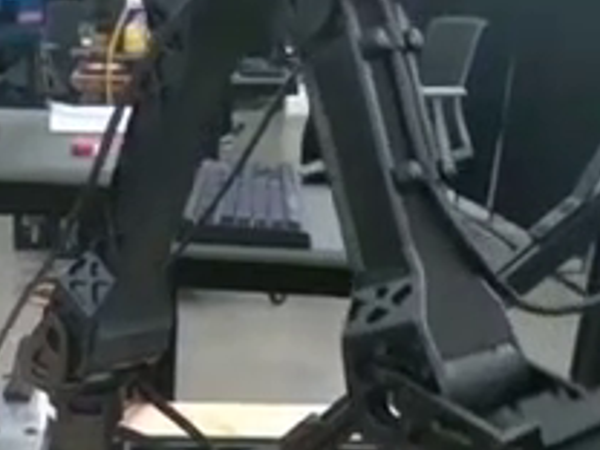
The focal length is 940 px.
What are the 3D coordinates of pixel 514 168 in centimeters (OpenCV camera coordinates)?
(92.7, -23.2, 453.1)

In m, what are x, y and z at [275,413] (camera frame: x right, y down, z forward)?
(-0.022, 0.163, 0.804)

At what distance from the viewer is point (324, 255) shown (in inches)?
43.82

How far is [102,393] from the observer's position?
0.635m

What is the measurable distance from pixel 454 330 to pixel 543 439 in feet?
0.192

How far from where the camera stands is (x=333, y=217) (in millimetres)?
1269

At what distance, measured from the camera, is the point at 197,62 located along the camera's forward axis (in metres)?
0.518

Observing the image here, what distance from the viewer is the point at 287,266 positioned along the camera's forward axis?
111.0 cm

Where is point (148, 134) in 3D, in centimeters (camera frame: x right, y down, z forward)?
(-8.9, -5.2, 54.6)

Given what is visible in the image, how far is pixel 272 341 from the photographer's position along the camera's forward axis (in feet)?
10.271

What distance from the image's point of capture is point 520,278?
674 millimetres

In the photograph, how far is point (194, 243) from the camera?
3.620 ft

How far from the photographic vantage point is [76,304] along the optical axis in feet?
1.937

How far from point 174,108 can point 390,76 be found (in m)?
0.145

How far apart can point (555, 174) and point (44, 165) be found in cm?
333.1
